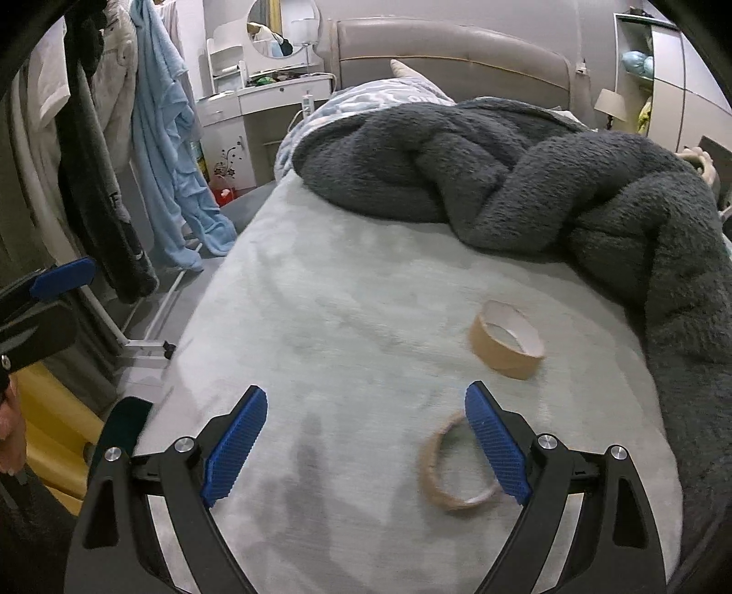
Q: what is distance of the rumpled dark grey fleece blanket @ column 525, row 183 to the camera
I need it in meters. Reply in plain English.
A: Maybe 0.205 meters.
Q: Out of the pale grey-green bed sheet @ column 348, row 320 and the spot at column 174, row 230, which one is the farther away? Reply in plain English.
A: Farther: the spot at column 174, row 230
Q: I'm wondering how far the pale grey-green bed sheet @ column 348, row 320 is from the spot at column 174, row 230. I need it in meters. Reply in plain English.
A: 1.034 meters
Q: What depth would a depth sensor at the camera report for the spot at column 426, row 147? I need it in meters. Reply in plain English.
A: The depth is 0.232 meters.
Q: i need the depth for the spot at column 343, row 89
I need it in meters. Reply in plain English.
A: It's 1.148 meters away.
